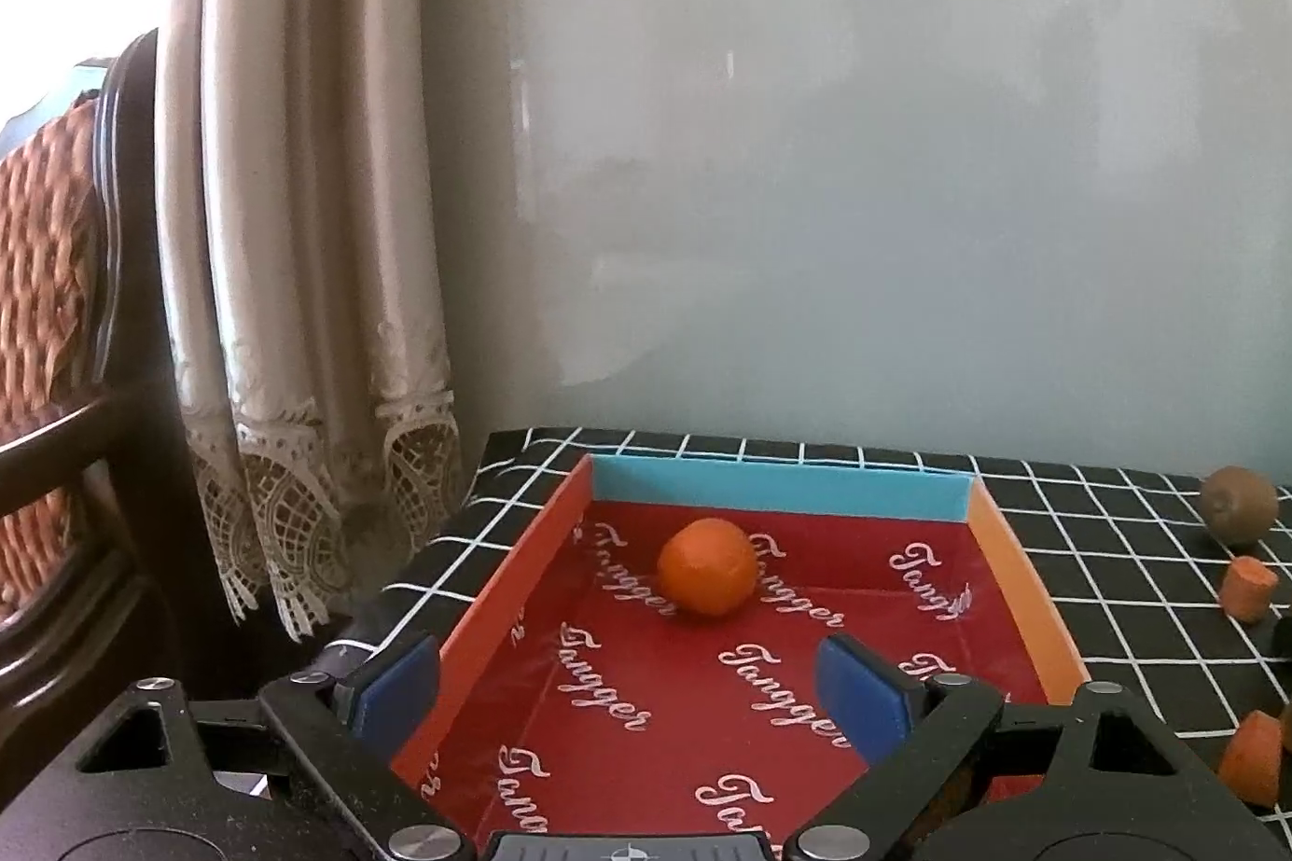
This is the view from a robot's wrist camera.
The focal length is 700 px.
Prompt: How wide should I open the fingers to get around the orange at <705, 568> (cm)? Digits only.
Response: 3.8

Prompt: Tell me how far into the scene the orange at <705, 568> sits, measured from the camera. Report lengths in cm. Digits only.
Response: 26.3

